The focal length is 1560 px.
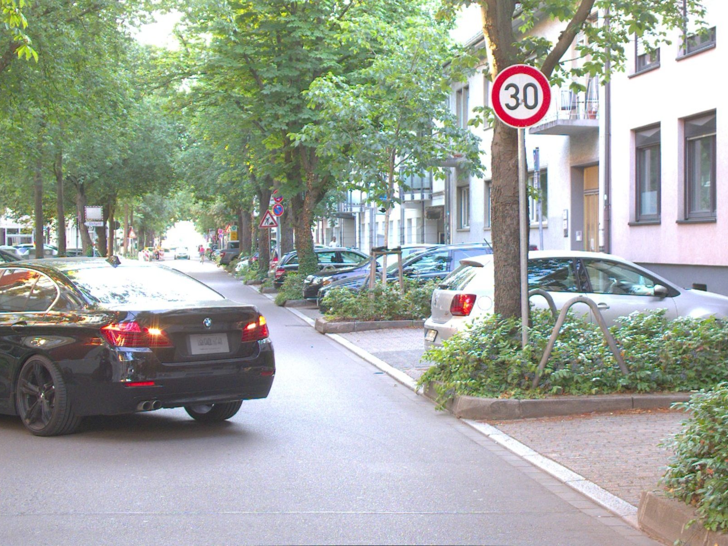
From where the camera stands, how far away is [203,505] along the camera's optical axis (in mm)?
9228

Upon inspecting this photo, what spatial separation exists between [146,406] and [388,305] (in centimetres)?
1652

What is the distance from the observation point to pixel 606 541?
8269 mm

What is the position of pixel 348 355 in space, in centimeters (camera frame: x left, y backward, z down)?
(23, -2264, 119)

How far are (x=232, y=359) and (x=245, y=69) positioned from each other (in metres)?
30.8

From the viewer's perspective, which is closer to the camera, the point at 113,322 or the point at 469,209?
the point at 113,322

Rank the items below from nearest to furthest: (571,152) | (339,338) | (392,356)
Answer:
1. (392,356)
2. (339,338)
3. (571,152)

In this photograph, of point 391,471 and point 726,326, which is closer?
point 391,471

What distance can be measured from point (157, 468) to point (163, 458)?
0.49 m

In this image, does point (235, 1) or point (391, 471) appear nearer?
point (391, 471)

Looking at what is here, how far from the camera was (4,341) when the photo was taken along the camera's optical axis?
43.5 ft

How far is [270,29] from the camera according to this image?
42.7m

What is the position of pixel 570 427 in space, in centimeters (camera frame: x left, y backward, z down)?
(-178, -1341, 132)

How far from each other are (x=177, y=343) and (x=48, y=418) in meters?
1.36

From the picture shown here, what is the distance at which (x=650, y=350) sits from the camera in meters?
14.7

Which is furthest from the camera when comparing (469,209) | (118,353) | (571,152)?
(469,209)

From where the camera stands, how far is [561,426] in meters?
13.5

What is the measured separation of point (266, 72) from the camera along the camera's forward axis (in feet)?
133

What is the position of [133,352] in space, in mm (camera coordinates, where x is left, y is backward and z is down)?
(1766, -11984, 609)

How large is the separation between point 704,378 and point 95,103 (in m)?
32.9

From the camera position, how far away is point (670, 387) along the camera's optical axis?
47.5ft

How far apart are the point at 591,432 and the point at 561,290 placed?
15.1ft

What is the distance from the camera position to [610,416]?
13.8 metres
